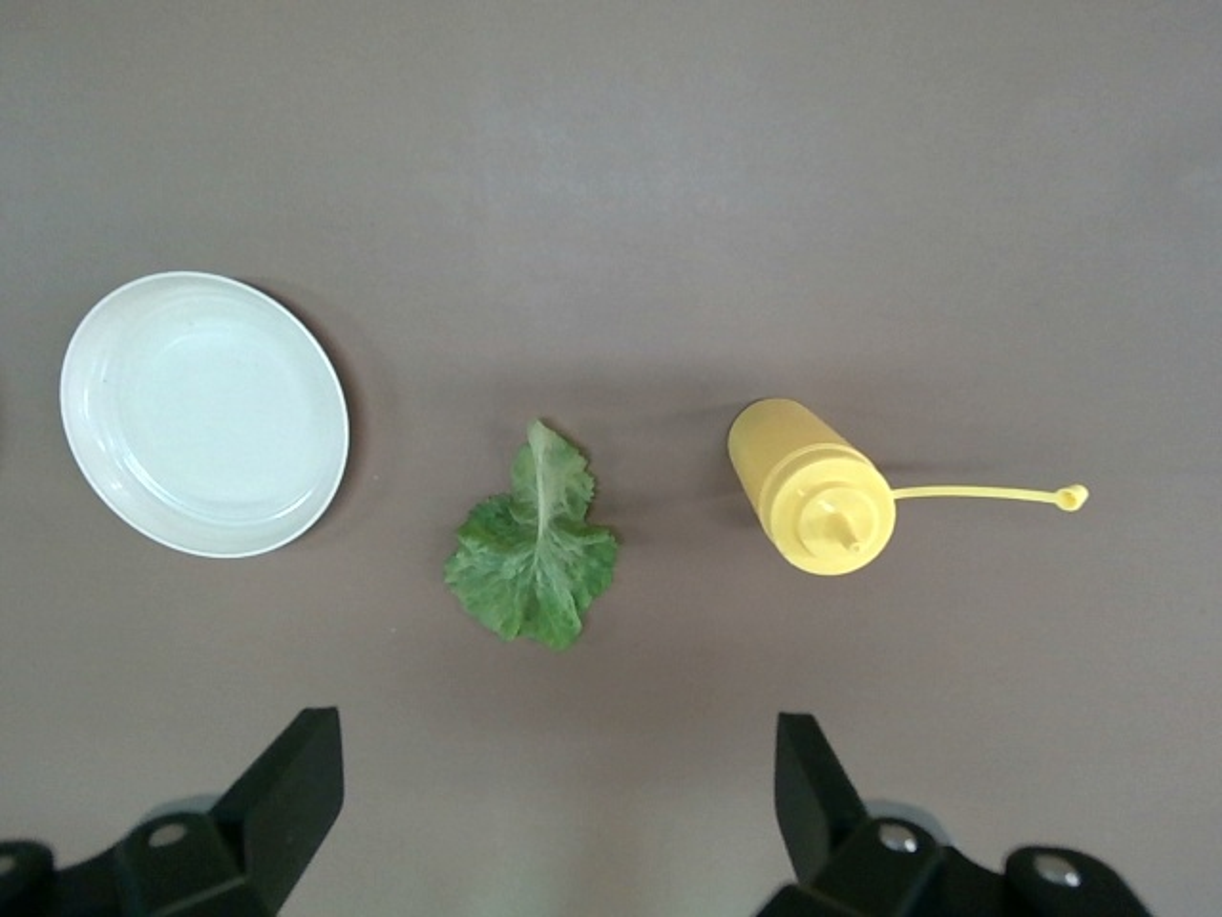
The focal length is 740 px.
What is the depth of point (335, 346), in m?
0.51
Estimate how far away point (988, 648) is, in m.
0.55
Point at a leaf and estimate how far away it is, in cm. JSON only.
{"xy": [527, 568], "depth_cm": 53.0}
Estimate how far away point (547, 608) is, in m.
0.54
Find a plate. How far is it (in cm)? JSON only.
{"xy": [201, 400], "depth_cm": 51.8}
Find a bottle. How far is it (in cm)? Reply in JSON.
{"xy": [821, 497], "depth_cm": 35.7}
